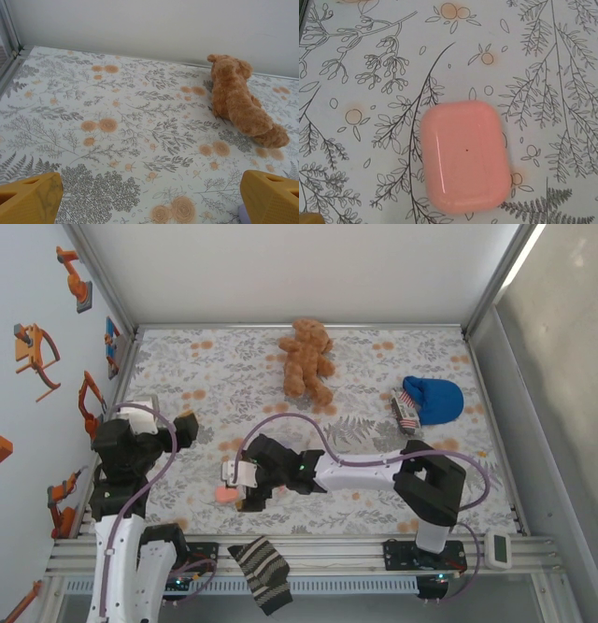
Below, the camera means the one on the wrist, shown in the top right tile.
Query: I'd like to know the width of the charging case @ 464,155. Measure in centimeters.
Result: My estimate is 4.5cm.
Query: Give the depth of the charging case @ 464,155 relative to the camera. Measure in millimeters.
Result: Maybe 168mm.
